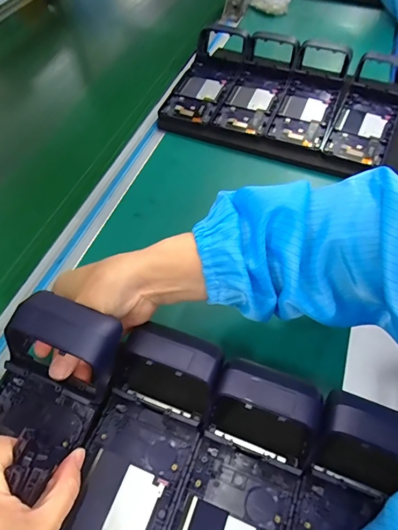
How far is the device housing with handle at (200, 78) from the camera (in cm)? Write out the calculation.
Opposite edges: (228, 25), (172, 130)
Physical span: about 18.6 cm
Span in pixels = sqrt((228 - 172)^2 + (130 - 25)^2) = 119 px
Focal length: about 380 px
Distance from the camera = focal length * physical span / span in pixels = 380 * 18.6 / 119 = 59.4 cm
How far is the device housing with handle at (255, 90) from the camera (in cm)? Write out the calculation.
Opposite edges: (275, 33), (239, 132)
Physical span: about 15.9 cm
Span in pixels = sqrt((275 - 239)^2 + (132 - 33)^2) = 105 px
Distance from the camera = focal length * physical span / span in pixels = 380 * 15.9 / 105 = 57.5 cm
